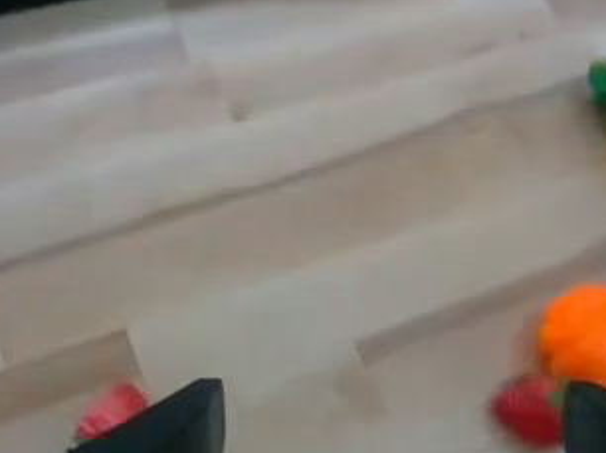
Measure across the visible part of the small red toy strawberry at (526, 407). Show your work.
True size ≈ 3.0 cm
Opposite edges: (526, 376), (526, 442)
Size in pixels = 442 − 376 = 66 px
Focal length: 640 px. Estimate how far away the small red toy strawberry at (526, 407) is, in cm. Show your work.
Distance = focal length × true size ÷ size in pixels = 640 × 3.0 ÷ 66 = 29.1 cm
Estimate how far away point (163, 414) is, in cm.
8.9
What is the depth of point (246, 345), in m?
0.300
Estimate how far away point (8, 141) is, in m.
0.313
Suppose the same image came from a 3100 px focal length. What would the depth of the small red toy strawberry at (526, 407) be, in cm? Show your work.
Distance = focal length × true size ÷ size in pixels = 3100 × 3.0 ÷ 66 = 140.9 cm
